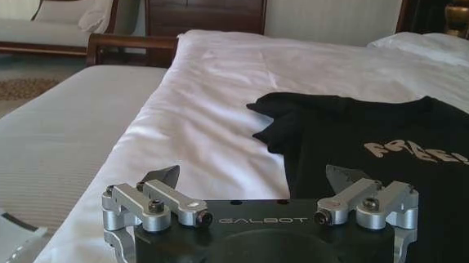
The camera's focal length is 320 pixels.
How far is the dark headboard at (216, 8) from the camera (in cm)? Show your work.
Actual span ≈ 113.3 cm
Edges: (145, 8), (265, 8)
Apparent span = 265 - 145 = 120 px
Depth = focal length * actual span / apparent span = 320 * 113.3 / 120 = 302.1 cm
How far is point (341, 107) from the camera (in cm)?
59.6
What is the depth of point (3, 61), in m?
3.19
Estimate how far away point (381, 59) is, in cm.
122.1
